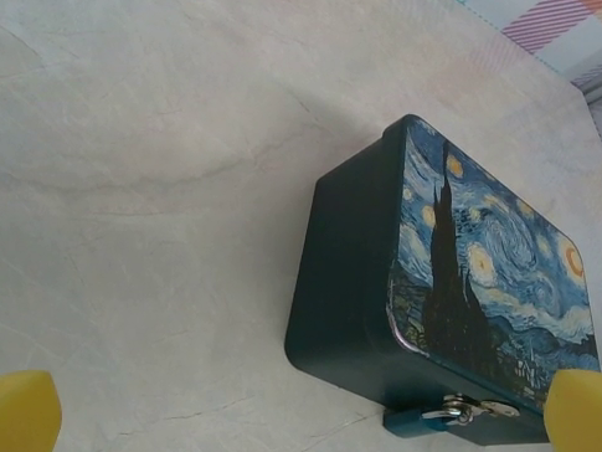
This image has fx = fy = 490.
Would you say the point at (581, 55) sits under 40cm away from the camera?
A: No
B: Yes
A
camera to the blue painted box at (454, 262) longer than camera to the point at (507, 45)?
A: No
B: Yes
A
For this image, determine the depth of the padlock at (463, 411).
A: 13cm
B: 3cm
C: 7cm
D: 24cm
D
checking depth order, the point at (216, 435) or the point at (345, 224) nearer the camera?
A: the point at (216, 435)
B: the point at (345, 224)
A
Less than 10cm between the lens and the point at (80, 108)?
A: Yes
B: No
B
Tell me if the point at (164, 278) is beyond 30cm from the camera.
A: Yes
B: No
B
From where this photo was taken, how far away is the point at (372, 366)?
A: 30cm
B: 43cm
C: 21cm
C
